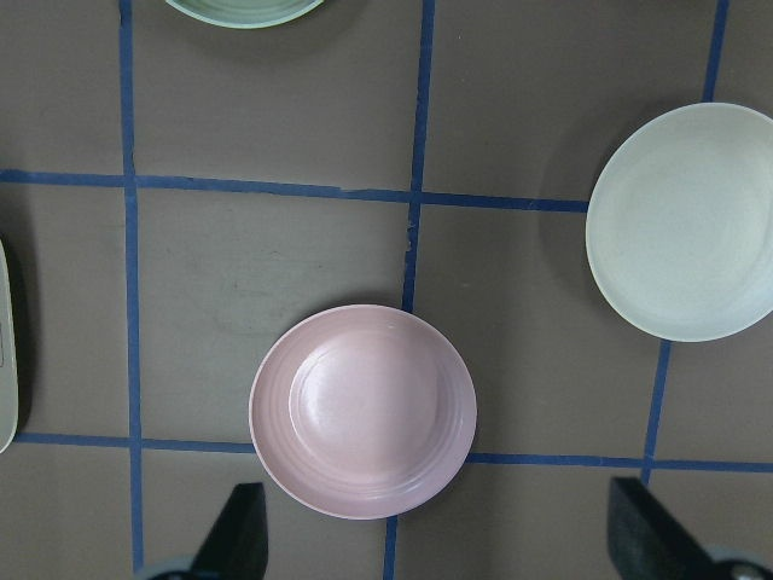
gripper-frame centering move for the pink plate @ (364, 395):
Left: 37 mm / down: 77 mm
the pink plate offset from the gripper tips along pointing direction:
353 mm
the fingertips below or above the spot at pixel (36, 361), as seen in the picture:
Below
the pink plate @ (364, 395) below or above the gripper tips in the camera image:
Above
